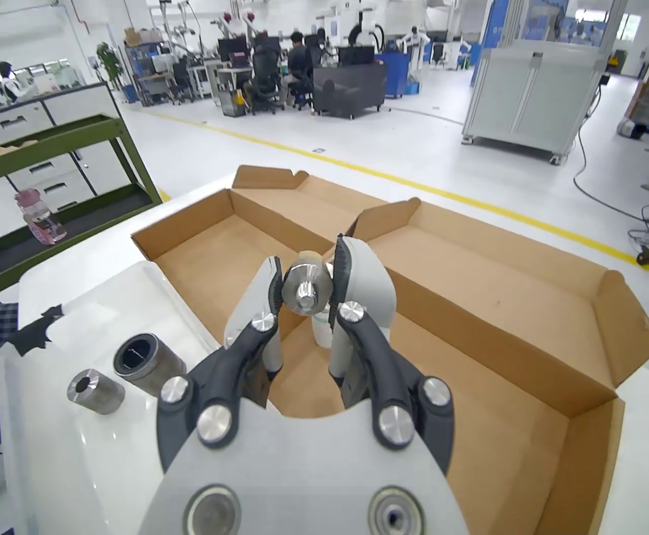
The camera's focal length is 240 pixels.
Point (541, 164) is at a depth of 184.9 cm.
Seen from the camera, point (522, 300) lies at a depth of 29.8 cm.
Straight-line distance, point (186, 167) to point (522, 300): 274.3 cm.
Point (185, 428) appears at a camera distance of 6.0 cm.
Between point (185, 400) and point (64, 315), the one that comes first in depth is point (185, 400).
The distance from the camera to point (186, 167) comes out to 234.8 cm.
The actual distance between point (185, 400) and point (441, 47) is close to 696.9 cm.
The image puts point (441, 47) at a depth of 472.2 cm.
